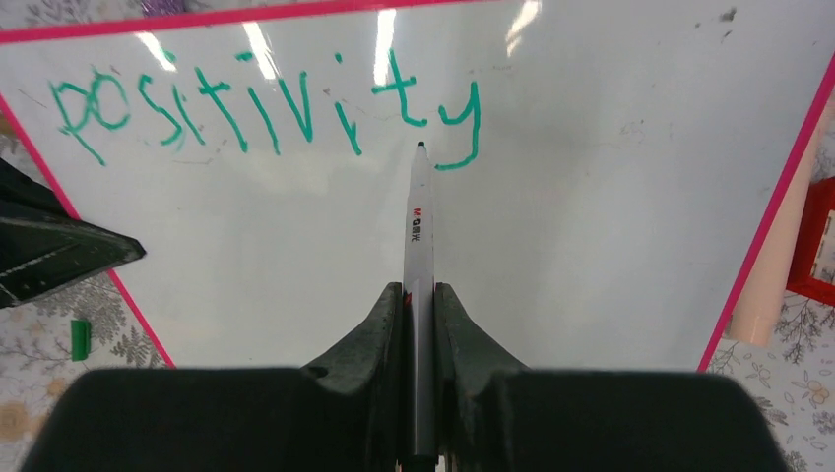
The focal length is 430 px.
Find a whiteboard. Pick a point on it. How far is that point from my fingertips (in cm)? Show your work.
Where the fingertips would meet: at (419, 293), depth ≈ 14.9 cm
Whiteboard: at (607, 117), depth ≈ 20.9 cm
Ahead = object depth - fingertip depth = 20.9 - 14.9 = 6.0 cm
Right of the fingertips ≈ 9.2 cm
Down from the fingertips ≈ -7.9 cm
Distance = √(ahead² + right² + down²) = √(6.0² + 9.2² + (-7.9)²) = 13.5 cm
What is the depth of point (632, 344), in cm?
29.1
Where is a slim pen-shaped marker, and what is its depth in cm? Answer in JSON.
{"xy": [418, 265], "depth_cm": 14.1}
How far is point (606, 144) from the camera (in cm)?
21.6
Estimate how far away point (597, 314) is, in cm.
27.8
